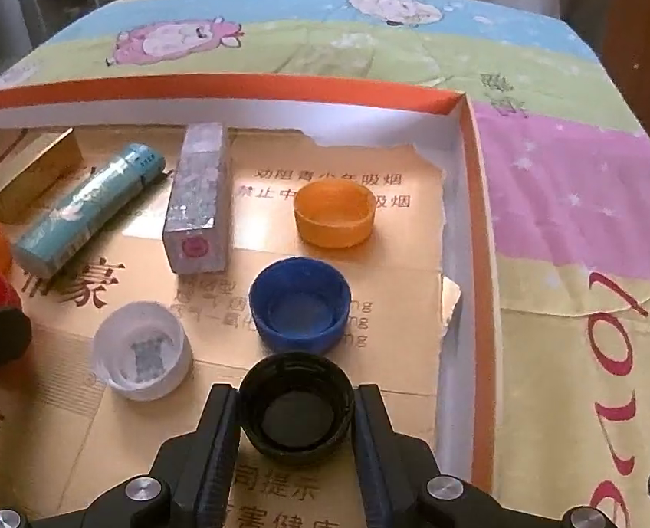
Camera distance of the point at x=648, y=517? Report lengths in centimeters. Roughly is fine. 11 centimeters or so.
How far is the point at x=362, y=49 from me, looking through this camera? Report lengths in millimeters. Depth: 315 millimeters.
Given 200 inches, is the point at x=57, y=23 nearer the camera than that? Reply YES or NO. YES
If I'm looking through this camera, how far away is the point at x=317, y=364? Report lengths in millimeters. Around 127 millimeters.
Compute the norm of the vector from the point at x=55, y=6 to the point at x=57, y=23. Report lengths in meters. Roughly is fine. Straight line: 0.09 meters.
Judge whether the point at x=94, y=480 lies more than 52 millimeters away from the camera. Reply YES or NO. YES
